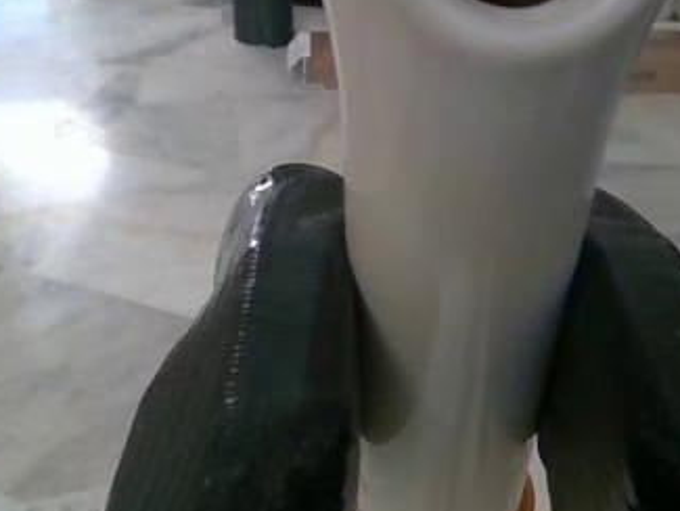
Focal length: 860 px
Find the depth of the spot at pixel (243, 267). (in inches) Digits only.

2.8

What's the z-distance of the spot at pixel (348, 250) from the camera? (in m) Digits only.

0.076

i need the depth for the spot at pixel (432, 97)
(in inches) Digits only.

2.3

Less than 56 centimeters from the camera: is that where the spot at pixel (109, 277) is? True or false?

false

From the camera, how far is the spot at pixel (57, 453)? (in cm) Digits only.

97.1

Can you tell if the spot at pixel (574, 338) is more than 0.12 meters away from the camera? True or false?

false

